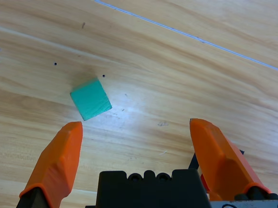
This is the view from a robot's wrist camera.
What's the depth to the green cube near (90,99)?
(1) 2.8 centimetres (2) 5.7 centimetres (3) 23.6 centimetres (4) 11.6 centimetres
3
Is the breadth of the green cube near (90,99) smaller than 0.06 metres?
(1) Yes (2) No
1
